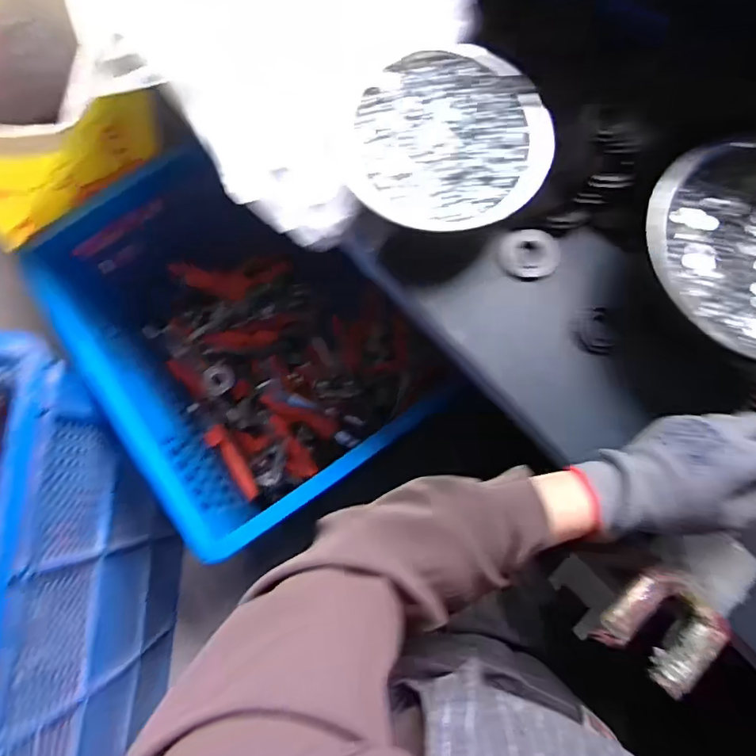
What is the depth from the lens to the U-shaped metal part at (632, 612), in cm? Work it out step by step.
Edge pixels: (621, 594), (713, 663)
True span across the view: about 8.6 cm
Apparent span = sqrt((713 - 621)^2 + (663 - 594)^2) = 115 px
Focal length: about 520 px
Depth = focal length * true span / apparent span = 520 * 8.6 / 115 = 38.9 cm
